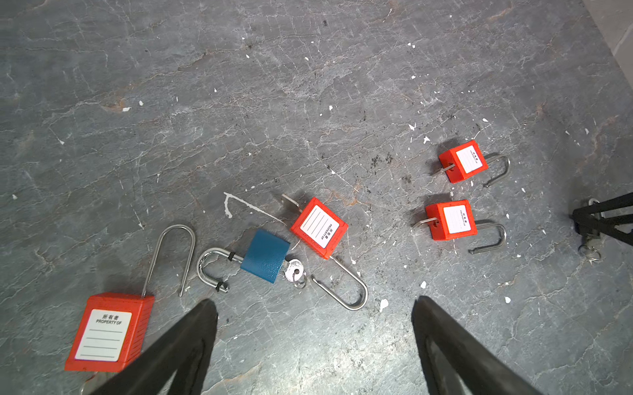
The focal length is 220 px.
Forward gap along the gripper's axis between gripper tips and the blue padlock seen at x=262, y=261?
The blue padlock seen at x=262, y=261: 9.2 centimeters.

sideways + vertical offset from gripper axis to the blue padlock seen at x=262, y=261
Shift 4.7 centimeters to the left and 5.9 centimeters down.

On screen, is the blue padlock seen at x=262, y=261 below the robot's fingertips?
No.

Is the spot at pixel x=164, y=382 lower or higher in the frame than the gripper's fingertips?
The spot at pixel x=164, y=382 is lower in the frame.

